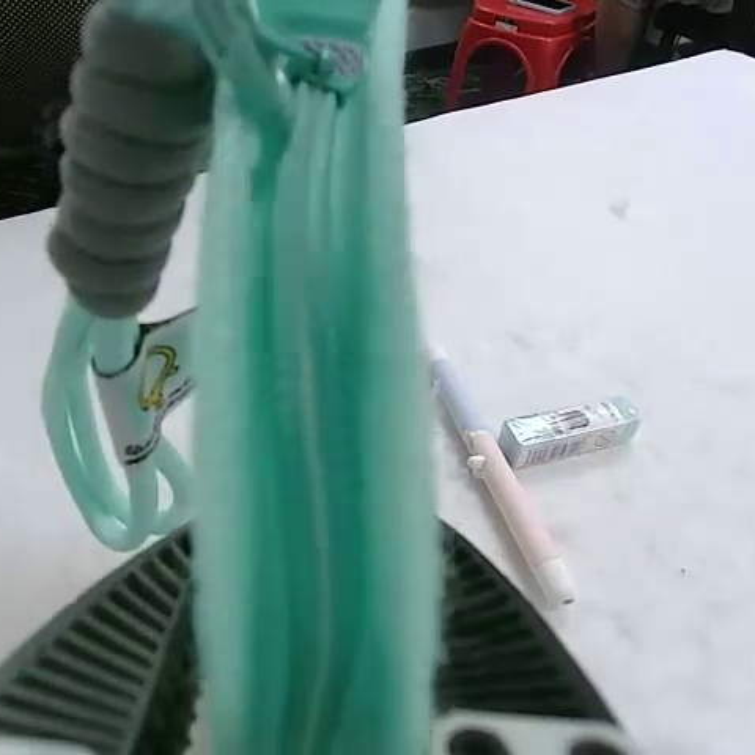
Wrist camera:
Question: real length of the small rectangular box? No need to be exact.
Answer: approximately 6 centimetres

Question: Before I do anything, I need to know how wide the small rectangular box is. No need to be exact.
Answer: approximately 2 centimetres

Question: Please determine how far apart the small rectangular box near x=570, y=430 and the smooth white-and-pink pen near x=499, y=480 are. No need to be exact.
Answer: approximately 4 centimetres

